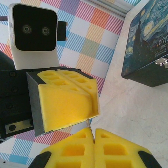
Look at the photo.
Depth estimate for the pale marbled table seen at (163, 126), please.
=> It's 26.7 centimetres away.
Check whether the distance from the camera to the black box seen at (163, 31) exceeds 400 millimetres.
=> No.
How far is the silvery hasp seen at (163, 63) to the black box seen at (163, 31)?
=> approx 5.5 centimetres
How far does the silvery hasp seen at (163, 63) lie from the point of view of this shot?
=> I'd estimate 21.9 centimetres.
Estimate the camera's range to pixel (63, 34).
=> 16.2 centimetres from the camera.
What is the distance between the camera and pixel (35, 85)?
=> Depth: 10.4 centimetres.
